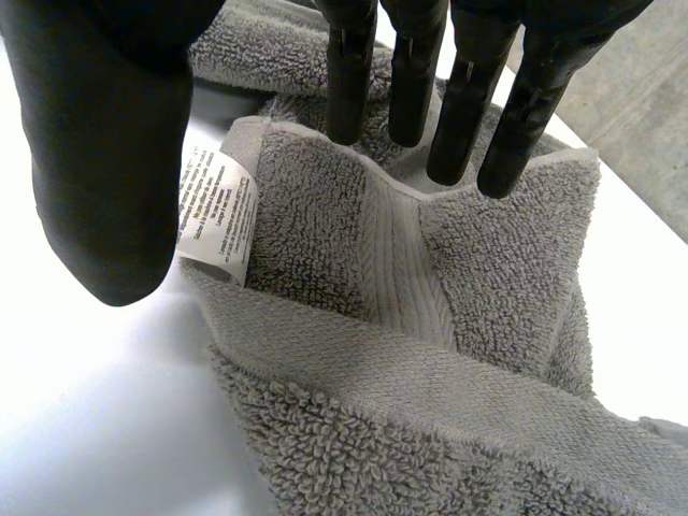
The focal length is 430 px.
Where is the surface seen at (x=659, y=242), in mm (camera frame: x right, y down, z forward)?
(402, -15, 527)

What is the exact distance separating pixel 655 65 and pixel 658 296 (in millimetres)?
357

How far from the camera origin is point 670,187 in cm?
58.4

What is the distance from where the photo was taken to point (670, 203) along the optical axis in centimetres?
58.5

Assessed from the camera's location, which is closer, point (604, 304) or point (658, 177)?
point (604, 304)

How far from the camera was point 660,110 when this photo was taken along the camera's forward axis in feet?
1.912

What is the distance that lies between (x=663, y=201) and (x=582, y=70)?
0.233m

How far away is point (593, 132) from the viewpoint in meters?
0.647

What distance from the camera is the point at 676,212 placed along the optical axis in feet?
1.907

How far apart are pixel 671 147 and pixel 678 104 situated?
5.7 centimetres

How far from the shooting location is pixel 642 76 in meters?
0.594

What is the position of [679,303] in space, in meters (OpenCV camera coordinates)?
(0.360, 0.052, 0.444)

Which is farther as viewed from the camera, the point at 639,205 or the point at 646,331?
the point at 639,205

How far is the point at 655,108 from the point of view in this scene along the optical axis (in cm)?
58.6

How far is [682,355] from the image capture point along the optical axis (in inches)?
15.01

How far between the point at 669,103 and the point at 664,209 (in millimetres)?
144
